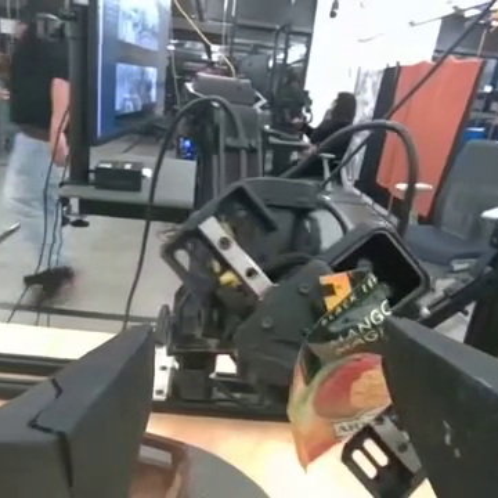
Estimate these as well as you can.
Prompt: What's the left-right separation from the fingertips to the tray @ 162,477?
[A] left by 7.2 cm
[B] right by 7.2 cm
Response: [A]

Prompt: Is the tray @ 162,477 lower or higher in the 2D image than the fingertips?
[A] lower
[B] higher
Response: [A]

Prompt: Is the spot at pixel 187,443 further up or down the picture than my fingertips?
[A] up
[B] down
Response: [B]

